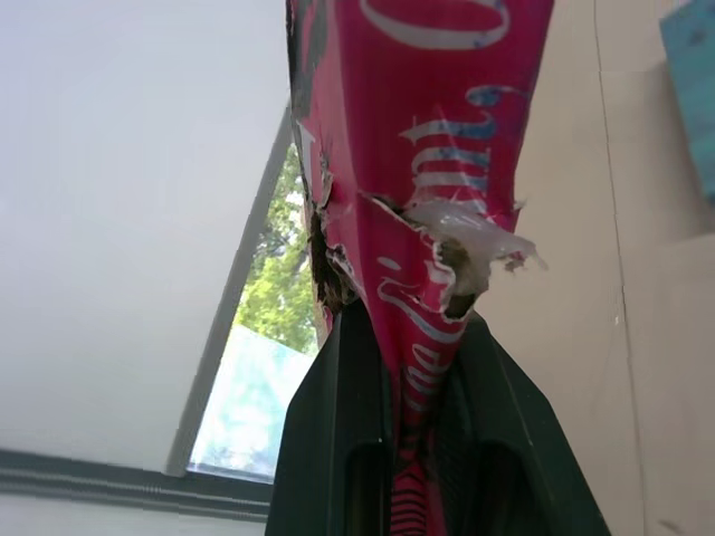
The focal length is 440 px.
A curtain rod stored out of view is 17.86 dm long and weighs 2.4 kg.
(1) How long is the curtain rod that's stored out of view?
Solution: The curtain rod is 17.86 dm long.
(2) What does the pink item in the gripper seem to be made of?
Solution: Thin cardboard or paper
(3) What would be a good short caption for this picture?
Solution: Gripper holding a battered package
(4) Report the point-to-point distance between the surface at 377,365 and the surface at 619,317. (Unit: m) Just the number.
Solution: 0.271
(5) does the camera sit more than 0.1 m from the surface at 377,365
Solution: no
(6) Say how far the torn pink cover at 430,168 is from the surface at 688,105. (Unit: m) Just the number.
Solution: 0.305
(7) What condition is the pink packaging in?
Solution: It is torn, with ragged holes in its sides.
